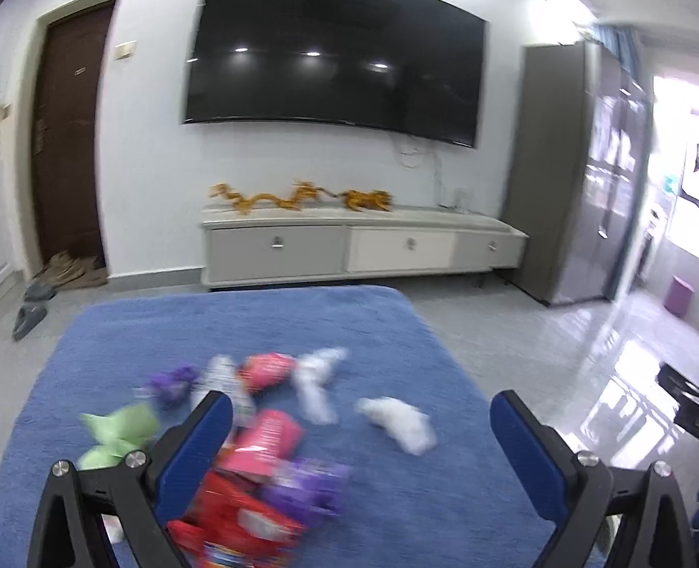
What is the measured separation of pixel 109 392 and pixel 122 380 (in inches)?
0.96

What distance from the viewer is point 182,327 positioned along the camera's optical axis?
1.299 feet

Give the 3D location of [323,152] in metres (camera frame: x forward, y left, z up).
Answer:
(1.442, 0.130, 0.648)

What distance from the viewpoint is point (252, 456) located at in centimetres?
21.1

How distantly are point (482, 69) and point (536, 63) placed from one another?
19.15 inches

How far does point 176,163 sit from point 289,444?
4.683 feet

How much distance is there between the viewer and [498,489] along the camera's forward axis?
0.212 metres

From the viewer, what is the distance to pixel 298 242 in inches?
51.14

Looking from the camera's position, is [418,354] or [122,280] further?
[122,280]

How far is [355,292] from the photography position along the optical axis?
0.526 metres

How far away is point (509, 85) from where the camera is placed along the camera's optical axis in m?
1.554

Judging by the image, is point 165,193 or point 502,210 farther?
point 502,210

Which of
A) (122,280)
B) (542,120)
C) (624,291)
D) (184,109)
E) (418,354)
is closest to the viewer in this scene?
(418,354)

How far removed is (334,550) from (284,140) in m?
1.506

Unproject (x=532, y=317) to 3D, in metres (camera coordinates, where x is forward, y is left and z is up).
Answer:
(1.520, -1.020, -0.178)

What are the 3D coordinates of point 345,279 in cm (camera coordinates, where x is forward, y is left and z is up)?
(158.7, 2.2, 2.2)

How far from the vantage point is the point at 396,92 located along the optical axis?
1345mm

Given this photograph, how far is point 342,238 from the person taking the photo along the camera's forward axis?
4.465ft

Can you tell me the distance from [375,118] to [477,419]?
1.456 metres

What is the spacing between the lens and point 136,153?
1.126 metres

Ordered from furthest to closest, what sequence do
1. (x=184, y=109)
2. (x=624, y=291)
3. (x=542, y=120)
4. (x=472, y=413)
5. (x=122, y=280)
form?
(x=624, y=291)
(x=542, y=120)
(x=122, y=280)
(x=184, y=109)
(x=472, y=413)

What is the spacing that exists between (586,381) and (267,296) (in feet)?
4.438

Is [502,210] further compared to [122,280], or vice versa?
[502,210]
